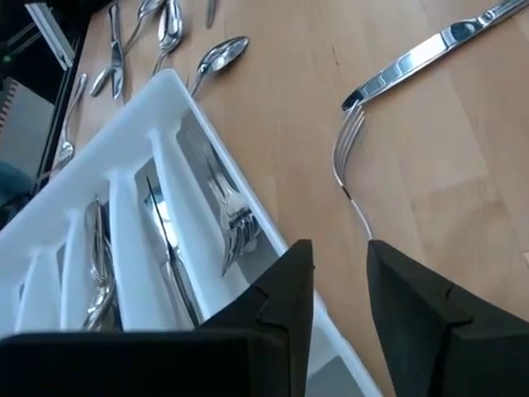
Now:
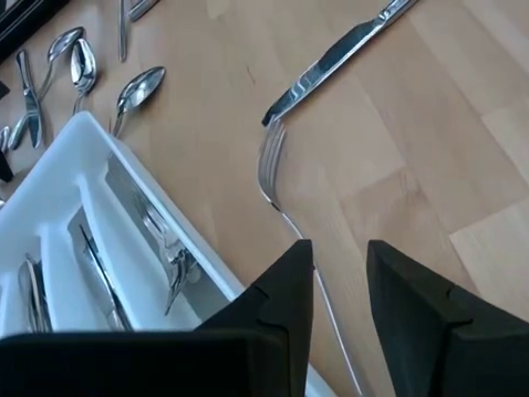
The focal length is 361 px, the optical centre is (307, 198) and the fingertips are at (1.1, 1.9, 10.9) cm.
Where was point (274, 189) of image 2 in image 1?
[343, 175]
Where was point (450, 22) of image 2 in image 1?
out of view
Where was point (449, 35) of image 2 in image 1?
out of view
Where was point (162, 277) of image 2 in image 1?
[218, 239]
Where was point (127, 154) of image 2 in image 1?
[203, 115]
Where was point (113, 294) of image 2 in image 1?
[169, 246]
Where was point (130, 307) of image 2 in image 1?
[187, 261]
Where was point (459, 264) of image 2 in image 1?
out of view
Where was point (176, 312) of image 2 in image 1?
[231, 276]
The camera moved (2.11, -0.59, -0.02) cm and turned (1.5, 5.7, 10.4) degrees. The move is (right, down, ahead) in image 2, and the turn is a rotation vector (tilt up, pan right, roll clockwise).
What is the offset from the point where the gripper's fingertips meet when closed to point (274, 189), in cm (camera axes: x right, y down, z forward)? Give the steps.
Same point in image 1: (343, 175)
Lens distortion: small
Corrected for the turn = (343, 175) rotated by (-1.5, -5.7, -10.4) degrees = (303, 182)
Disparity in x = 303 - 274 = 29 px
Pixels from centre = 303 - 307 = -4 px
Depth = (focal length * move right - pixels from centre * move ahead) / disparity = (361 * 2.11 - (-4) * (-0.02)) / 29 = (761.71 - 0.08) / 29 = 761.63 / 29 = 26.3 cm
Right of the camera = (x - centre x) * depth / focal length = (274 - 307) * 26.3 / 361 = -2.4 cm
Down from the camera = (y - centre y) * depth / focal length = (189 - 198) * 26.3 / 361 = -0.7 cm
Offset = (right, down, depth) - fingertips = (-2.4, -0.7, 26.3) - (1.1, 1.9, 10.9) = (-3.5, -2.6, 15.4) cm
Between the fingers? no
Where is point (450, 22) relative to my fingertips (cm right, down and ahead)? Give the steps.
Same point in image 1: out of view, so can't triangulate
Estimated depth: about 23.5 cm
Right of the camera: about 9.5 cm
Down from the camera: about -11.6 cm
Offset = (right, down, depth) - fingertips = (9.5, -11.6, 23.5) - (1.1, 1.9, 10.9) = (8.4, -13.5, 12.6) cm
Between the fingers? no
